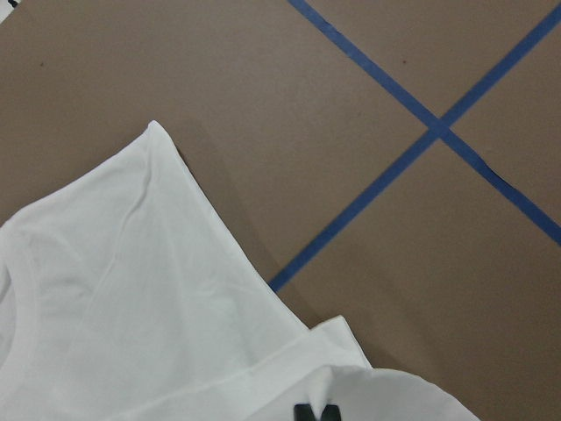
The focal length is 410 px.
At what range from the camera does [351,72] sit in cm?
33.3

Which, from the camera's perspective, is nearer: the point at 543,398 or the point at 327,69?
the point at 543,398

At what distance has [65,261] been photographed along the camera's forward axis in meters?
0.37

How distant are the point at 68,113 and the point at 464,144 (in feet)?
1.17

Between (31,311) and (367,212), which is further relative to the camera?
(31,311)

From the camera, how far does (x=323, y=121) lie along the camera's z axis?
0.33 meters

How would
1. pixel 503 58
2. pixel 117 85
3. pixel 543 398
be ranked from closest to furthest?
pixel 543 398 < pixel 503 58 < pixel 117 85

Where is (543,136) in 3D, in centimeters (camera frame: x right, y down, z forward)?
(19.0, -5.3, 29.3)

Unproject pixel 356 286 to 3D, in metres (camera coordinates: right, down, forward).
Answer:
(0.057, 0.058, 0.307)

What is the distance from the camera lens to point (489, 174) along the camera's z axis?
11.71 inches

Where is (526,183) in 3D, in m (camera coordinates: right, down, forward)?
(0.176, -0.018, 0.291)

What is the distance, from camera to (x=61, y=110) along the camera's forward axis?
395 millimetres

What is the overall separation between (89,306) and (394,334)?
0.26 metres

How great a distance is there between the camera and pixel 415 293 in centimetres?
29.7

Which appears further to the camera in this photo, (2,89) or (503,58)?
(2,89)

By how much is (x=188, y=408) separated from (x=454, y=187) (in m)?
0.27

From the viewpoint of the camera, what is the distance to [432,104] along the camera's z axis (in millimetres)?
314

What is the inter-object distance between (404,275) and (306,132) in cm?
13.7

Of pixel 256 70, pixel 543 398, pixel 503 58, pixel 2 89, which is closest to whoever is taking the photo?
pixel 543 398

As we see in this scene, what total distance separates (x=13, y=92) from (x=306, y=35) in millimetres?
304

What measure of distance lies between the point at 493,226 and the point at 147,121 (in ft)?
0.99

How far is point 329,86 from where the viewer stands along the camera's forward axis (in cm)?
33.6

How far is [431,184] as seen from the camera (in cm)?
30.6
